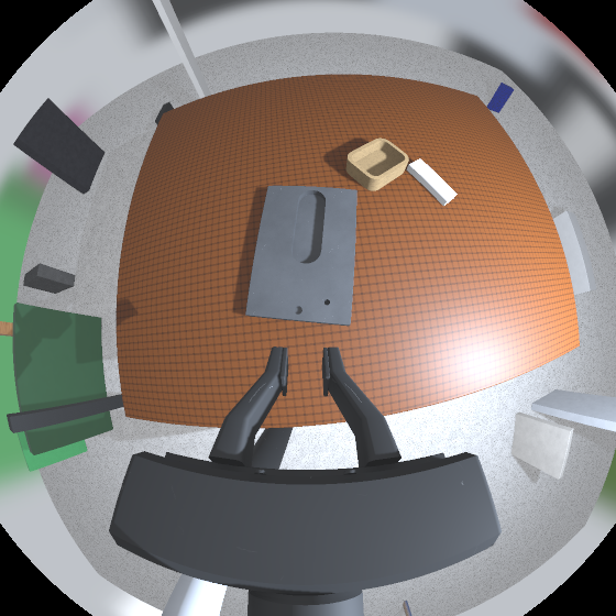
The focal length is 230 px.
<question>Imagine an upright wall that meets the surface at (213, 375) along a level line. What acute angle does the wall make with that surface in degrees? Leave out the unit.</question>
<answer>90</answer>
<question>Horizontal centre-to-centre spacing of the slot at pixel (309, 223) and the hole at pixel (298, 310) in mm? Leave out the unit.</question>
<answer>132</answer>
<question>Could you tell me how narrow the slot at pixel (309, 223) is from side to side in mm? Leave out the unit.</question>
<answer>44</answer>
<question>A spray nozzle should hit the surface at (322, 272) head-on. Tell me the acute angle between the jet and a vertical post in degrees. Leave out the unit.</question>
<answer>0</answer>
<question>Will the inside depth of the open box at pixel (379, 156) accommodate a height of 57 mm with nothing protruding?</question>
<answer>No</answer>
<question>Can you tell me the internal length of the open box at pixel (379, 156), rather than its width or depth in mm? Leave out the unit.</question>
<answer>90</answer>
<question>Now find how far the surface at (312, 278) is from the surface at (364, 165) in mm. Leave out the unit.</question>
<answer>241</answer>
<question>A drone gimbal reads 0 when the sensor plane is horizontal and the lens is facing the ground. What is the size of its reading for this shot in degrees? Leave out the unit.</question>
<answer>9</answer>
